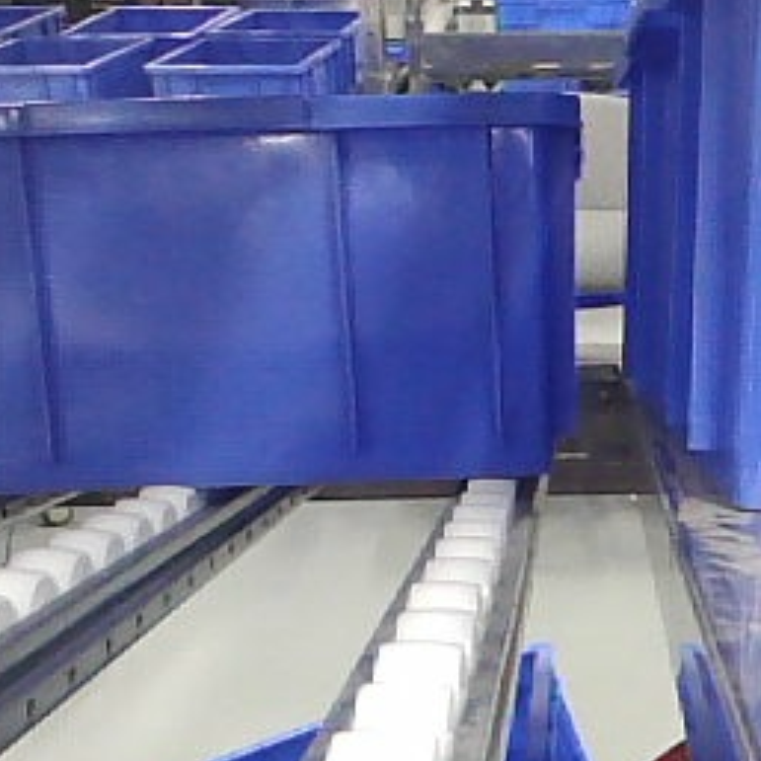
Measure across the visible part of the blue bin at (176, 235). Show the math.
True size ≈ 16.5 cm
Edge pixels: (173, 101), (184, 480)
Apparent size = √((184 - 173)² + (480 - 101)²) = 379 px
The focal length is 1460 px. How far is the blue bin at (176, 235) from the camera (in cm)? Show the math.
Depth = focal length × true size / apparent size = 1460 × 16.5 / 379 = 63.6 cm
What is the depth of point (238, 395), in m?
0.65
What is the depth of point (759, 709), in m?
0.31
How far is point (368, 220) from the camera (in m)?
0.64
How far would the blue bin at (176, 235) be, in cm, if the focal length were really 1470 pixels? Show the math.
Depth = focal length × true size / apparent size = 1470 × 16.5 / 379 = 64.0 cm
